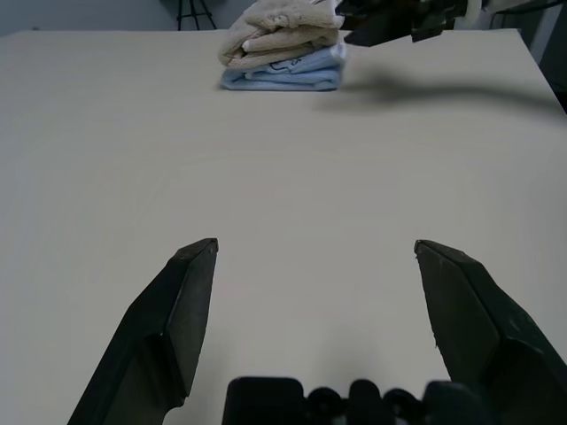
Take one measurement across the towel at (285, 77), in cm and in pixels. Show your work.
Real size ≈ 16.1 cm
Endpoints: (234, 90), (343, 64)
Size in the image = √((343 − 234)² + (90 − 64)²) = 112 px
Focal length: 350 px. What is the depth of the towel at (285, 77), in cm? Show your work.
Distance = focal length × real size ÷ size in the image = 350 × 16.1 ÷ 112 = 50.3 cm
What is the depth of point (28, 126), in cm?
46.9
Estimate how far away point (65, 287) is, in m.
0.241
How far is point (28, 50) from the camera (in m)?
0.812
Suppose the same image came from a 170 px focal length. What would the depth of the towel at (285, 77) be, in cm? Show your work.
Distance = focal length × real size ÷ size in the image = 170 × 16.1 ÷ 112 = 24.4 cm
